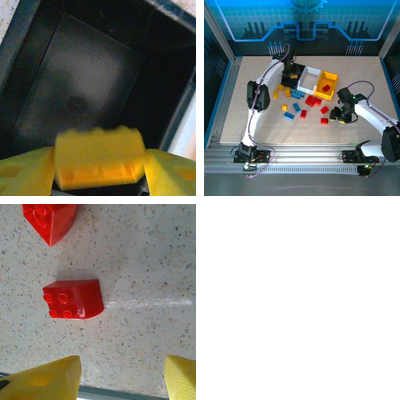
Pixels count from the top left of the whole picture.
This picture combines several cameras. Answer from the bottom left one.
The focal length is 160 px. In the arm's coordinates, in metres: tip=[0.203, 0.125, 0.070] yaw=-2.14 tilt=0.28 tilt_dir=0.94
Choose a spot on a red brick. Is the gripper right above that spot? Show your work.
Red brick: pixel (74, 300)
Where the gripper would land: (140, 313)
Error right in the image ≈ -0.054 m
Error up in the image ≈ 0.016 m
Image right, in the arm's axes = (cos(yaw), sin(yaw)) = (cos(-2.14), sin(-2.14)) = (-0.539, -0.842)
Image up, in the arm's axes = (-sin(yaw), cos(yaw)) = (0.842, -0.539)
Move = error right × image right + error up × image up = -0.054 × (-0.539, -0.842) + 0.016 × (0.842, -0.539) = (0.043, 0.037) m
Goal = tip + move = (0.203, 0.125) + (0.043, 0.037) = (0.246, 0.162) m
Length of the move = √(0.043² + 0.037²) = 0.057 m
Lined up (within 0.02 m)? 0.057 ≥ 0.02, so no
